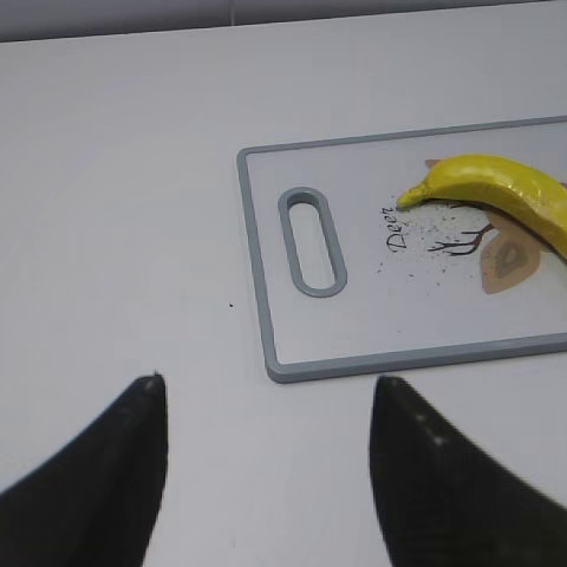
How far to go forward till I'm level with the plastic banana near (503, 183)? around 0.305 m
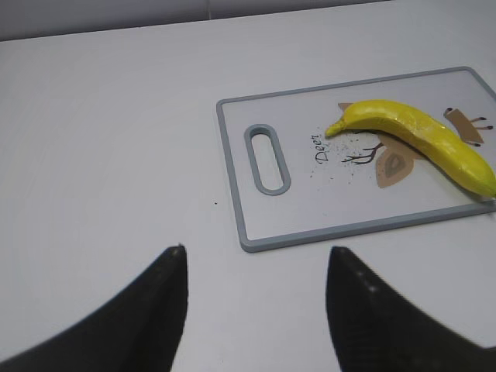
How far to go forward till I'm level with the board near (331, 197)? around 0.254 m
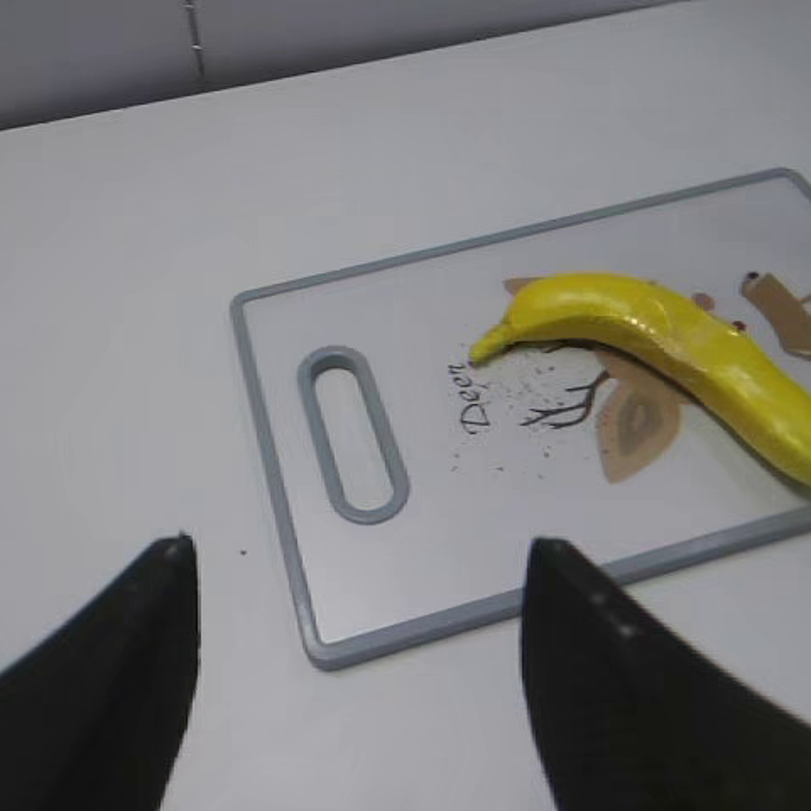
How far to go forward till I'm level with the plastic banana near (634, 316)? around 0.286 m
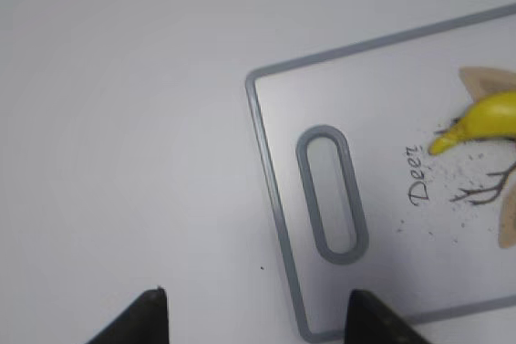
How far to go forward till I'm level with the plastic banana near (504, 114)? around 0.196 m
